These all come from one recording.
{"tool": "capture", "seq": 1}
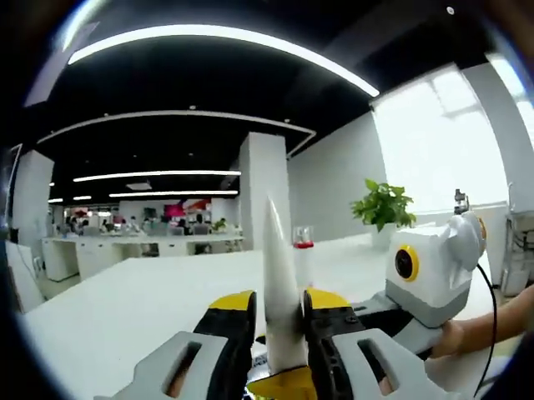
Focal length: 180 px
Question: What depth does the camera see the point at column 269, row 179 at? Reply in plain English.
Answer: The range from the camera to the point at column 269, row 179 is 2.99 m.

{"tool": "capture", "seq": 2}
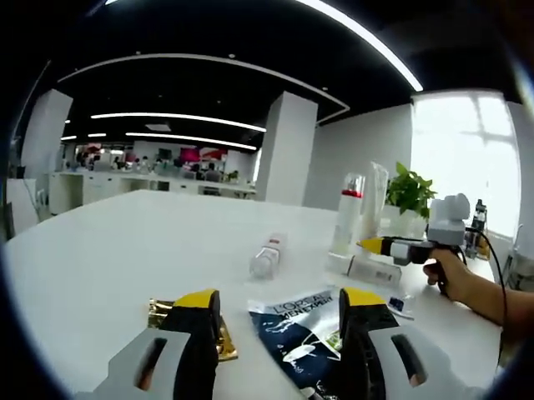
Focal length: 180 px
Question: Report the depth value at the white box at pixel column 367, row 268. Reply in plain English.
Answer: The distance between the lens and the white box at pixel column 367, row 268 is 0.23 m.

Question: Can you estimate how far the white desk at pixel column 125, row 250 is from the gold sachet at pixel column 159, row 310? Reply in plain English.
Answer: Taking depth into account, the gold sachet at pixel column 159, row 310 and the white desk at pixel column 125, row 250 are 0.14 m apart.

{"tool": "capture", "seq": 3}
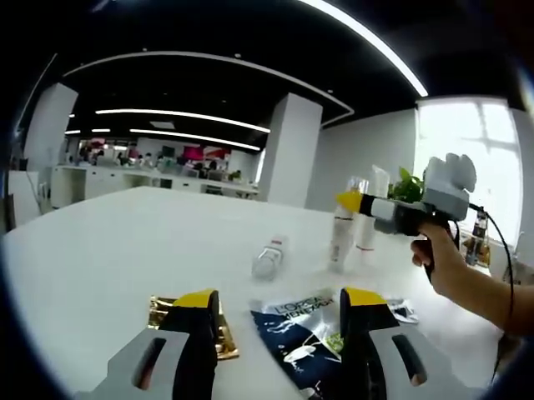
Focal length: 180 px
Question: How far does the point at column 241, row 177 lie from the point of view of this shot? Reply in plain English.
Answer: Looking through the camera, the point at column 241, row 177 is about 5.00 m away.

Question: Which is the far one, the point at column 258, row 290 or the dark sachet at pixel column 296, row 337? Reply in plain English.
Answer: Of the point at column 258, row 290 and the dark sachet at pixel column 296, row 337, the more remote from the camera is the point at column 258, row 290.

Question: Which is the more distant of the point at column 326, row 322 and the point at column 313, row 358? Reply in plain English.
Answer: Measured from the camera, the farther of the point at column 326, row 322 and the point at column 313, row 358 is the point at column 326, row 322.

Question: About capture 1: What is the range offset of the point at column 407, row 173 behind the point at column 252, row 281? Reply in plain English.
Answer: Depth-wise, the point at column 407, row 173 exceeds the point at column 252, row 281 by 1.26 m.

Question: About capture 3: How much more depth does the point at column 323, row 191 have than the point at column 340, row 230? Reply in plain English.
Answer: The camera's distance to the point at column 323, row 191 is greater than its distance to the point at column 340, row 230 by 3.46 m.

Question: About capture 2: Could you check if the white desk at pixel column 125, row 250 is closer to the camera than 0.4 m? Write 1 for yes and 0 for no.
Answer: 1

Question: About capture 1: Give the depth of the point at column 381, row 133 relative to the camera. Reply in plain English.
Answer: The photo places the point at column 381, row 133 at a depth of 2.06 m.

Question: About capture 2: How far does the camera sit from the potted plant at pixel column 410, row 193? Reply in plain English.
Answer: Along the camera's viewing axis, the potted plant at pixel column 410, row 193 is 0.70 m out.

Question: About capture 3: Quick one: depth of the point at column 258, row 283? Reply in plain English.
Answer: Along the camera's viewing axis, the point at column 258, row 283 is 0.20 m out.

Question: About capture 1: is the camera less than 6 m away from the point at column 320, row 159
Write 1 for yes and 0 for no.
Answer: 1

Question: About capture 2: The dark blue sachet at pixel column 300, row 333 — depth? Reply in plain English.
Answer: The dark blue sachet at pixel column 300, row 333 lies at roughly 0.12 m from the camera.

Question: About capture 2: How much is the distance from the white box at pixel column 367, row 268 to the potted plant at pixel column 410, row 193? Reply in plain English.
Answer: Straight-line distance, the white box at pixel column 367, row 268 to the potted plant at pixel column 410, row 193: 0.74 m.

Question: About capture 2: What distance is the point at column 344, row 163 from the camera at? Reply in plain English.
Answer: The depth of the point at column 344, row 163 is 3.11 m.

